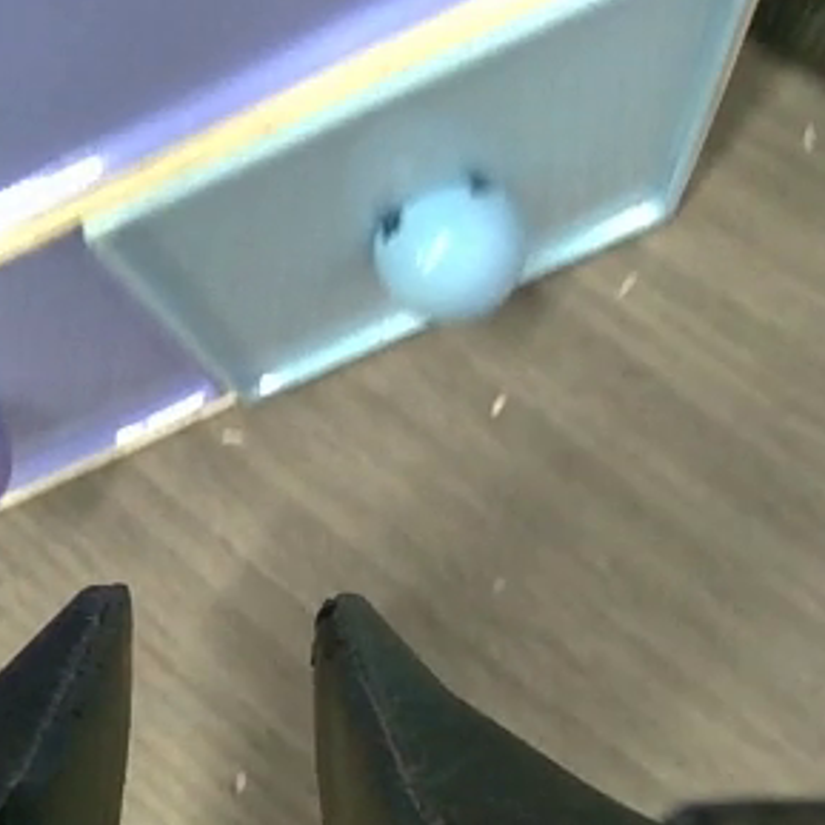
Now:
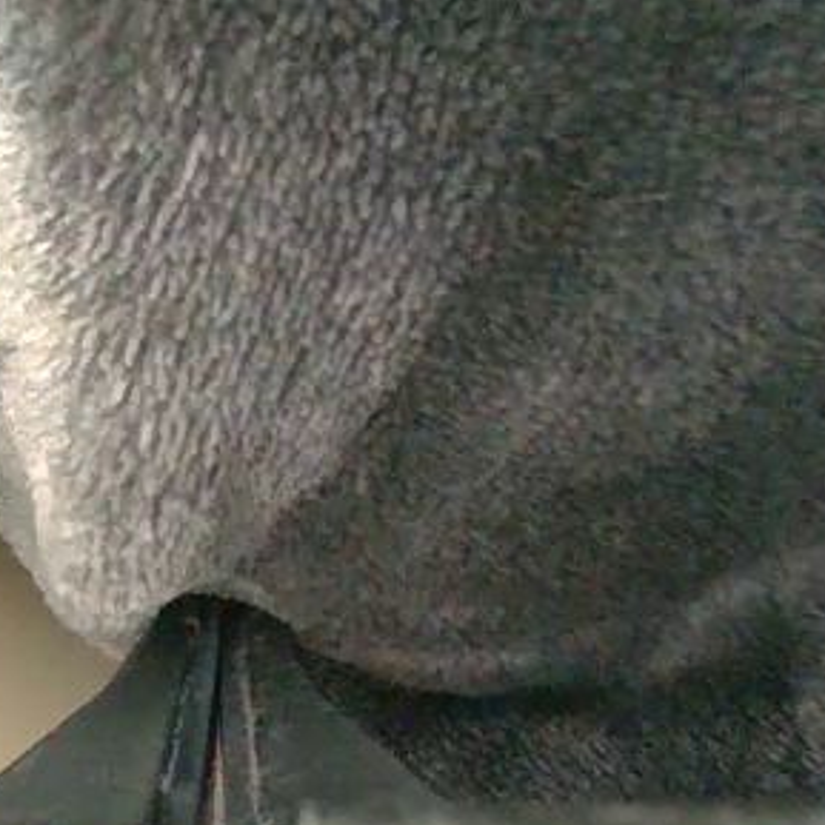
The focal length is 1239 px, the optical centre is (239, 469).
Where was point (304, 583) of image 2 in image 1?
moved
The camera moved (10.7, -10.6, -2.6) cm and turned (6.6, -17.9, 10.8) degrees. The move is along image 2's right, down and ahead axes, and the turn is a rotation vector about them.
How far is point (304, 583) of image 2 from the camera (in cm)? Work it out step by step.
Match in image 1: it moved, so can't triangulate
Depth ≈ 11.2 cm
